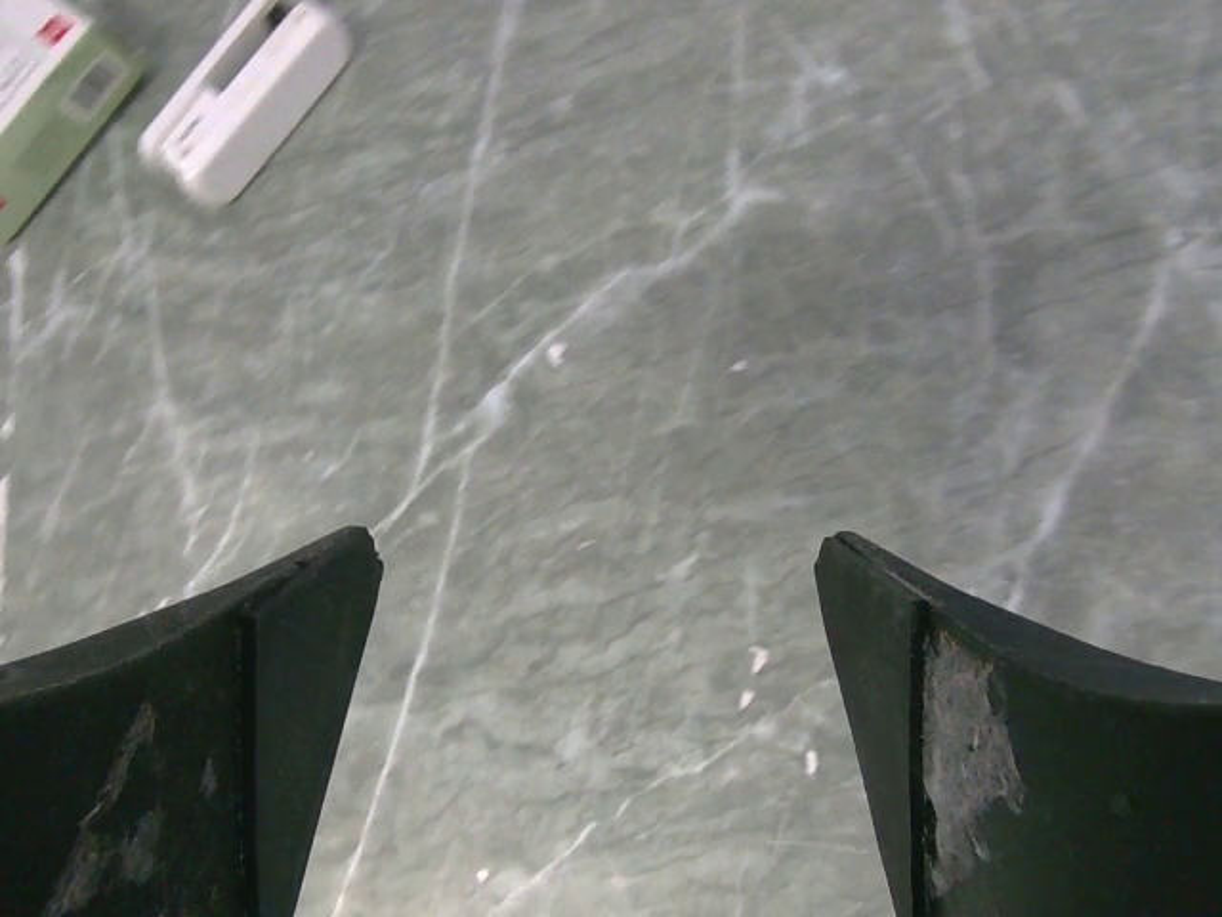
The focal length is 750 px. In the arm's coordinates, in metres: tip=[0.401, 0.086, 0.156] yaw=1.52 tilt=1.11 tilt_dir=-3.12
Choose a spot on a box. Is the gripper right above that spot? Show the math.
Box: at (65, 75)
Where the gripper would land: (674, 581)
Error right in the picture ≈ -0.274 m
Error up in the picture ≈ 0.227 m
Picture right, in the arm's axes = (cos(yaw), sin(yaw)) = (cos(1.52), sin(1.52)) = (0.051, 0.999)
Picture up, in the arm's axes = (-sin(yaw), cos(yaw)) = (-0.999, 0.051)
Move = error right × picture right + error up × picture up = -0.274 × (0.051, 0.999) + 0.227 × (-0.999, 0.051) = (-0.241, -0.262) m
Goal = tip + move = (0.401, 0.086) + (-0.241, -0.262) = (0.160, -0.176) m
Distance to move = √((-0.241)² + (-0.262)²) = 0.356 m
Lined up (within 0.02 m)? 0.356 ≥ 0.02, so no
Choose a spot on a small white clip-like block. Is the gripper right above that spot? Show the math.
Small white clip-like block: at (287, 48)
Where the gripper would land: (674, 581)
Error right in the picture ≈ -0.169 m
Error up in the picture ≈ 0.235 m
Picture right, in the arm's axes = (cos(yaw), sin(yaw)) = (cos(1.52), sin(1.52)) = (0.051, 0.999)
Picture up, in the arm's axes = (-sin(yaw), cos(yaw)) = (-0.999, 0.051)
Move = error right × picture right + error up × picture up = -0.169 × (0.051, 0.999) + 0.235 × (-0.999, 0.051) = (-0.243, -0.157) m
Goal = tip + move = (0.401, 0.086) + (-0.243, -0.157) = (0.158, -0.071) m
Distance to move = √((-0.243)² + (-0.157)²) = 0.289 m
Lined up (within 0.02 m)? 0.289 ≥ 0.02, so no
